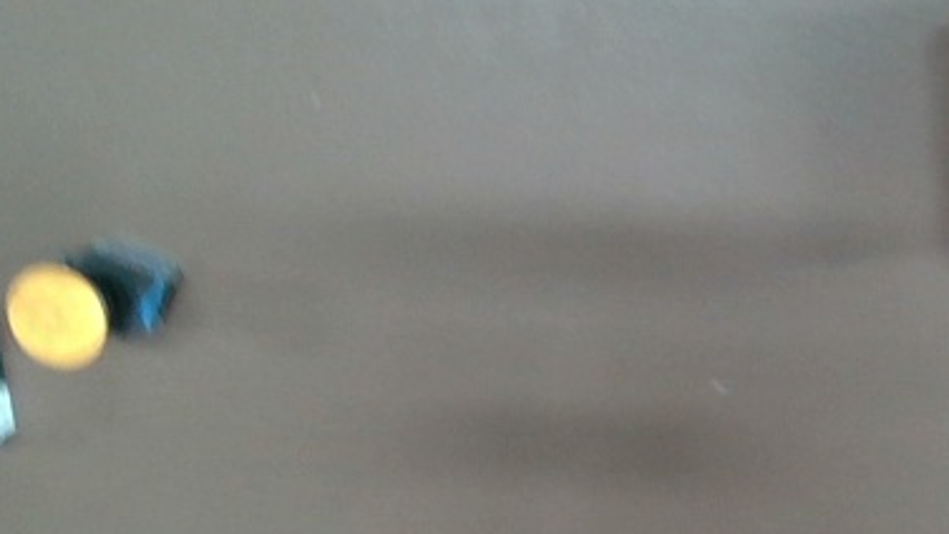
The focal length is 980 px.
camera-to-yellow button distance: 0.385 meters
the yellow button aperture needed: 0.043 meters
